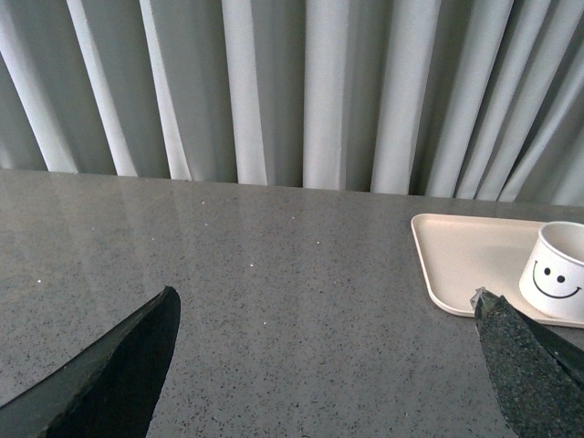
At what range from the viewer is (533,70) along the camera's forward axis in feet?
1.78

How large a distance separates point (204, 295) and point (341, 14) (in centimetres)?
44.1

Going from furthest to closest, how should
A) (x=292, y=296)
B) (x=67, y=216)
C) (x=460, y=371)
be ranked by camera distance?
1. (x=67, y=216)
2. (x=292, y=296)
3. (x=460, y=371)

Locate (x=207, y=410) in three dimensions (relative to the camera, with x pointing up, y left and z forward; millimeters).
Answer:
(-165, 74, 321)

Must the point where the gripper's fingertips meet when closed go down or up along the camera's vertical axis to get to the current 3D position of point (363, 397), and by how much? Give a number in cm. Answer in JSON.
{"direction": "down", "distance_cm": 13.8}

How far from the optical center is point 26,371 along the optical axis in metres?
0.35

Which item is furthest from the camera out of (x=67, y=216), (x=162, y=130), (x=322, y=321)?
(x=162, y=130)

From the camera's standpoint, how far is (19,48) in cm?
61.6

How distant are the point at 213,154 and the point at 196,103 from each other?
0.11 meters

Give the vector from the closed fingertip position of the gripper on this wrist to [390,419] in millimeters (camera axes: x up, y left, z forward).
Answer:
(-149, -78, 215)

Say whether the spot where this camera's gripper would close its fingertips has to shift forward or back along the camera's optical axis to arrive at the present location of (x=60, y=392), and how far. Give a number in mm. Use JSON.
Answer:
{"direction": "back", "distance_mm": 39}

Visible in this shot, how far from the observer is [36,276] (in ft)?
1.57

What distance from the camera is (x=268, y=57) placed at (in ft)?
1.94

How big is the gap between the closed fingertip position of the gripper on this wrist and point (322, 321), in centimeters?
32.5

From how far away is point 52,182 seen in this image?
28.92 inches

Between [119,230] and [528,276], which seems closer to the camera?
[528,276]

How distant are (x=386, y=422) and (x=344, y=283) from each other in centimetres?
18.5

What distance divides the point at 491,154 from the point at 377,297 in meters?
0.38

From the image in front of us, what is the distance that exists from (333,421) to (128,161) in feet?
2.06

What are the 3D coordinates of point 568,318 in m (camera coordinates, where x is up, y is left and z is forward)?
(-0.107, -0.317, 0.411)

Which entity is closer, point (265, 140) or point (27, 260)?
point (27, 260)

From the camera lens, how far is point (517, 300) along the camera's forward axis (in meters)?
0.45

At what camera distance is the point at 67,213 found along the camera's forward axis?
625 millimetres

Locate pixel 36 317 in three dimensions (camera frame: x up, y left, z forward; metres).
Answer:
(-0.107, 0.295, 0.416)

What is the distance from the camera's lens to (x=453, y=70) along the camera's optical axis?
1.894 ft

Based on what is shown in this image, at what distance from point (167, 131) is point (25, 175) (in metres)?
0.35
